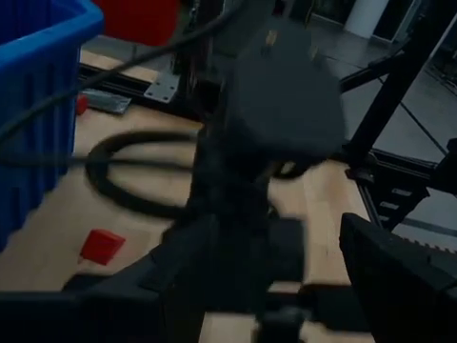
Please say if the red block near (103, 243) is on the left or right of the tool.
left

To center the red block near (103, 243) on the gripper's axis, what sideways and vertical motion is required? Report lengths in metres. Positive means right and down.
(-0.170, 0.126)

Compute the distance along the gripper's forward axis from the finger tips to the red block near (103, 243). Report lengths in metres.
0.185

